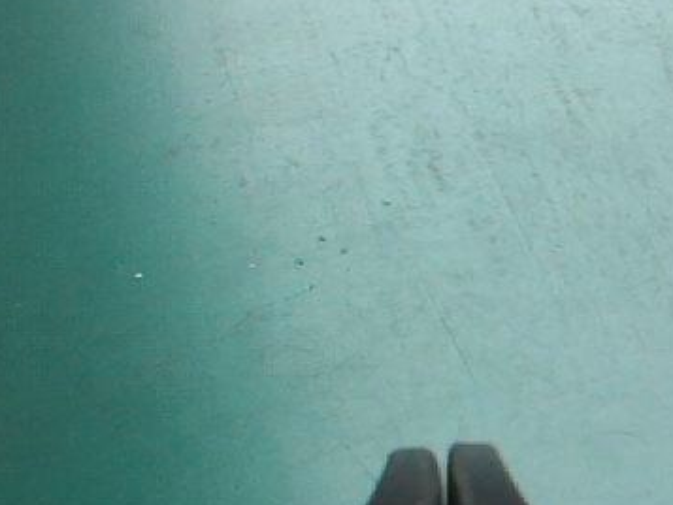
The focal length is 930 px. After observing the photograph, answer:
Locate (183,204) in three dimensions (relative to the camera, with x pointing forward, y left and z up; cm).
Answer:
(36.6, 5.8, 1.8)

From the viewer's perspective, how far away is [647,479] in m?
0.281

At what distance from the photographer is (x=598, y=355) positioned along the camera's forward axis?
311 millimetres

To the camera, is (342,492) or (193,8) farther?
(193,8)

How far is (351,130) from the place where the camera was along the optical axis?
1.271 feet

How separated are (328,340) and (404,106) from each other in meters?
0.122

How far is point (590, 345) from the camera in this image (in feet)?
1.027

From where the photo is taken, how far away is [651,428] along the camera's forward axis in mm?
292

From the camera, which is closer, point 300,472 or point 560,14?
point 300,472

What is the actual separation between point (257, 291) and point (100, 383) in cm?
6.0

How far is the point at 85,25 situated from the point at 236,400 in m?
0.214

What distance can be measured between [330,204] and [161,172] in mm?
69

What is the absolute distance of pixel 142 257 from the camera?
0.351 metres

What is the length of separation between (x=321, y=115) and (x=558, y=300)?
13.2cm

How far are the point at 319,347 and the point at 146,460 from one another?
0.216 ft

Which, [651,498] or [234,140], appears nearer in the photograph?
[651,498]

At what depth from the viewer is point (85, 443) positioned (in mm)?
303

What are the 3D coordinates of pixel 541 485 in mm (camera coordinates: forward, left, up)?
(283, -63, -72)

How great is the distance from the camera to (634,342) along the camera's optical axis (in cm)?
31.3

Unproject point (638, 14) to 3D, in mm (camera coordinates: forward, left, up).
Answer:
(427, -140, 112)

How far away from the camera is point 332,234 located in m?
0.352
